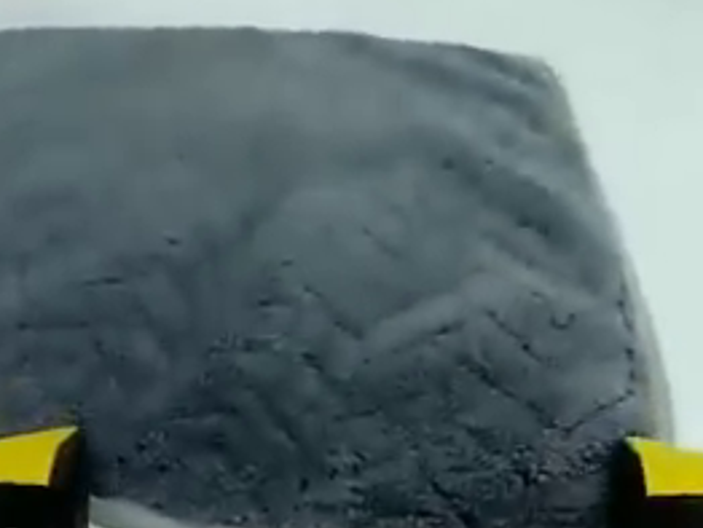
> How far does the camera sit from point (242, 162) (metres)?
0.225
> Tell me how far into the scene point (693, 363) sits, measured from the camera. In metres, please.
0.142
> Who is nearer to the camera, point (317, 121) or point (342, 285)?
point (342, 285)
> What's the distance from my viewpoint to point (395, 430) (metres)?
0.129
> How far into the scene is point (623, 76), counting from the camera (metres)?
0.329
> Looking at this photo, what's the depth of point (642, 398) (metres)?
0.133
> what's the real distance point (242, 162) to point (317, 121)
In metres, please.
0.047
